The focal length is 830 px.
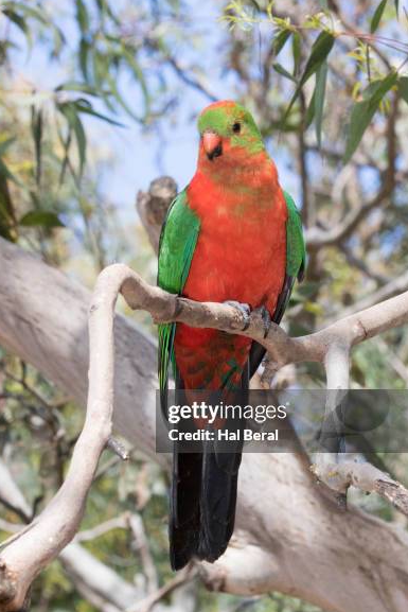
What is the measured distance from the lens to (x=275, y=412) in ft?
9.86

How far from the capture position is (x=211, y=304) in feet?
6.82

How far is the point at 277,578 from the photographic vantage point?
285cm

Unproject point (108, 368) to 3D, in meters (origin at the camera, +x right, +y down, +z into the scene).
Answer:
(-0.17, 0.11, 1.45)

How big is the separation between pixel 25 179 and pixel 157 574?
8.73 feet

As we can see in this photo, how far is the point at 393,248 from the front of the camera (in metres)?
6.54

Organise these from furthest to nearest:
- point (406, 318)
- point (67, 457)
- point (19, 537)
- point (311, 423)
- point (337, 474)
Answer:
point (67, 457), point (311, 423), point (406, 318), point (337, 474), point (19, 537)

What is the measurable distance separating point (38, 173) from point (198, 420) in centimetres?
134

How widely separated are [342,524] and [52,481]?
1.77 metres

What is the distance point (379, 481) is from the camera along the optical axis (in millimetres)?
1619

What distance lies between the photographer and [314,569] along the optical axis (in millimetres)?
2791

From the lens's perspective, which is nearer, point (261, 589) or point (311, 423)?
point (261, 589)

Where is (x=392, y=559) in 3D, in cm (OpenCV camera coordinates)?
(62, 84, 272)

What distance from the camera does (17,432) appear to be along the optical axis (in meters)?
4.71

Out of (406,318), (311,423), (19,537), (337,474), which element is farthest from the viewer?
(311,423)

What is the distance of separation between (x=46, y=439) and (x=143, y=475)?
529 millimetres

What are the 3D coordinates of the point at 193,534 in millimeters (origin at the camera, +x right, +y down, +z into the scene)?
(-31, 657, 2376)

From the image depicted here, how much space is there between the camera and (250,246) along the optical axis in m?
2.60

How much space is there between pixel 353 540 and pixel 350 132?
1345 mm

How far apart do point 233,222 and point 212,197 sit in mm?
110

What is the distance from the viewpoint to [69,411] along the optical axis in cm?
512

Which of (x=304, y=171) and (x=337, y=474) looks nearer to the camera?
(x=337, y=474)

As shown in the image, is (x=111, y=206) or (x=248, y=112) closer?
(x=248, y=112)
